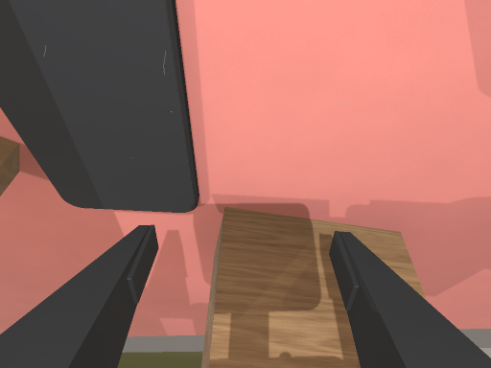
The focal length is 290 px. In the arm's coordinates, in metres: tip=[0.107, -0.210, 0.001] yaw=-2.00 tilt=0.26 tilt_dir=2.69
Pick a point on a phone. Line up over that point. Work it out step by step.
Phone: at (101, 100)
Going straight down, the gripper lands at: (246, 187)
Gap right in the image ~ -0.059 m
Gap up in the image ~ 0.059 m
Image right, in the arm's axes = (cos(yaw), sin(yaw)) = (cos(-2.00), sin(-2.00)) = (-0.416, -0.909)
Image up, in the arm's axes = (-sin(yaw), cos(yaw)) = (0.909, -0.416)
Move = gap right * image right + gap up * image up = -0.059 * (-0.416, -0.909) + 0.059 * (0.909, -0.416) = (0.078, 0.029) m
Goal = tip + move = (0.107, -0.210) + (0.078, 0.029) = (0.185, -0.181) m
Length of the move = sqrt(0.078**2 + 0.029**2) = 0.083 m
Lined up to begin with (within 0.02 m)? 0.083 >= 0.02, so no
